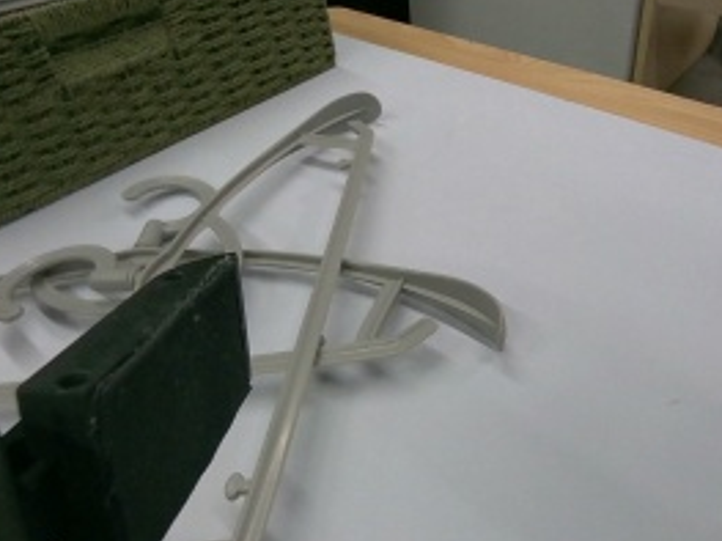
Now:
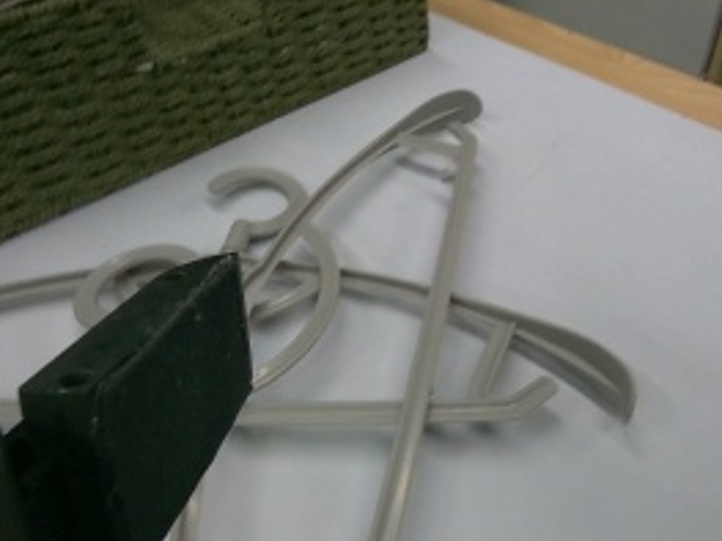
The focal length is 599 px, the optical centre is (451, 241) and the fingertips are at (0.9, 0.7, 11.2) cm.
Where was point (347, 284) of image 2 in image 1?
[250, 263]
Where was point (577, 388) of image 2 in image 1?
[458, 328]
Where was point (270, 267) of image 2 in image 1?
[175, 255]
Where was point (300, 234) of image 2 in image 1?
[207, 226]
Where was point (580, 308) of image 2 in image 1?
[465, 263]
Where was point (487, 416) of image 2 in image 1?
[370, 355]
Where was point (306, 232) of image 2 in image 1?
[213, 224]
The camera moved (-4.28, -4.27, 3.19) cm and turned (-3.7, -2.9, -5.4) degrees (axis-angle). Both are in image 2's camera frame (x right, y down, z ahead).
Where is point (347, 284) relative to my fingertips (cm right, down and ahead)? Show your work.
Match in image 1: (250, 263)
Lens distortion: small
With the camera's turn undone = (250, 263) rotated by (3.7, 2.9, 5.4) degrees = (284, 207)
Parallax in y = 207 − 284 = -77 px
Pixels from centre = 207 − 241 = -34 px
Depth = (focal length × move down − pixels from centre × move ahead) ÷ parallax = (599 × (-4.27) − (-34) × 3.19) ÷ (-77) = (-2557.73 − (-108.46)) ÷ (-77) = -2449.27 ÷ (-77) = 31.8 cm
Right of the camera = (x − centre x) × depth ÷ focal length = (347 − 451) × 31.8 ÷ 599 = -5.5 cm
Down from the camera = (y − centre y) × depth ÷ focal length = (284 − 241) × 31.8 ÷ 599 = 2.3 cm
From the fingertips = (right, down, depth) − fingertips = (-5.5, 2.3, 31.8) − (0.9, 0.7, 11.2) = (-6.4, 1.6, 20.6) cm
Would closing now pinch that exact spot? no
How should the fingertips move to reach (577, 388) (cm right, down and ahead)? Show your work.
Match in image 1: (458, 328)
Lens distortion: small
With the camera's turn undone = (458, 328) rotated by (3.7, 2.9, 5.4) degrees = (482, 291)
Parallax in y = 291 − 388 = -97 px
Pixels from centre = 291 − 241 = 50 px
Depth = (focal length × move down − pixels from centre × move ahead) ÷ parallax = (599 × (-4.27) − 50 × 3.19) ÷ (-97) = (-2557.73 − 159.5) ÷ (-97) = -2717.23 ÷ (-97) = 28.0 cm
Right of the camera = (x − centre x) × depth ÷ focal length = (577 − 451) × 28.0 ÷ 599 = 5.9 cm
Down from the camera = (y − centre y) × depth ÷ focal length = (388 − 241) × 28.0 ÷ 599 = 6.9 cm
From the fingertips = (right, down, depth) − fingertips = (5.9, 6.9, 28.0) − (0.9, 0.7, 11.2) = (5.0, 6.2, 16.8) cm
Would closing now pinch that exact spot? no
